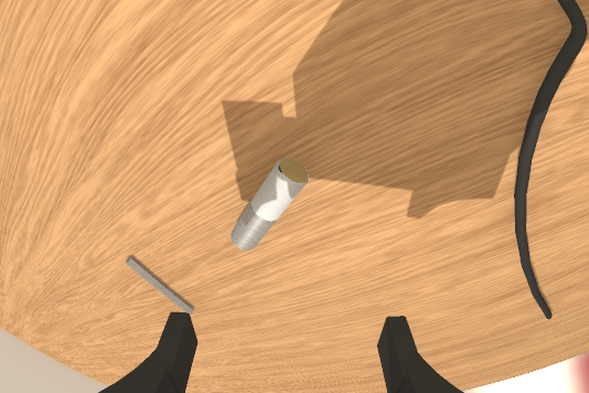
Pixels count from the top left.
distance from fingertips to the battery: 2.0 inches
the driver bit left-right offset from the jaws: left: 3.7 inches
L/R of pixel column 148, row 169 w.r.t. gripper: left
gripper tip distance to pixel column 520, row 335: 10.7 inches
